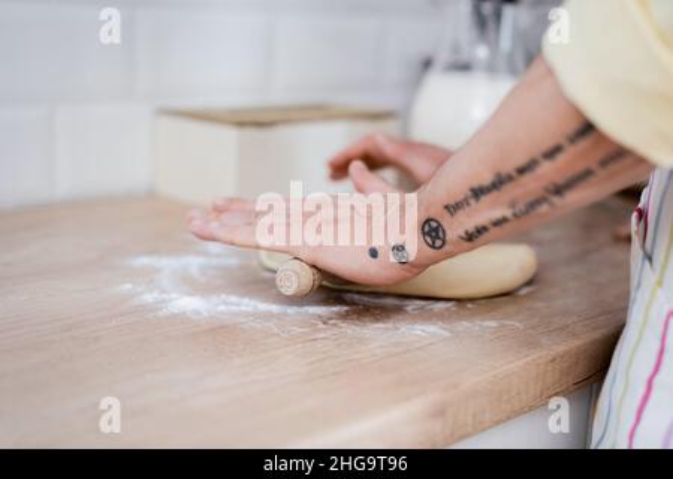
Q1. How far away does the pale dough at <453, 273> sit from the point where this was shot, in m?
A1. about 1.047 metres

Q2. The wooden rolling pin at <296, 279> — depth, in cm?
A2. about 98.6 centimetres

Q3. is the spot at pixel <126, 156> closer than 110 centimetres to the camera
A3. no

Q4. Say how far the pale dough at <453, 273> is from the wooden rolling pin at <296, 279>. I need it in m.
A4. about 0.139 metres

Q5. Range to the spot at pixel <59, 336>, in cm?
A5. about 93.1 centimetres

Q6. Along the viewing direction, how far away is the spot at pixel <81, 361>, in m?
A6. about 0.887 metres

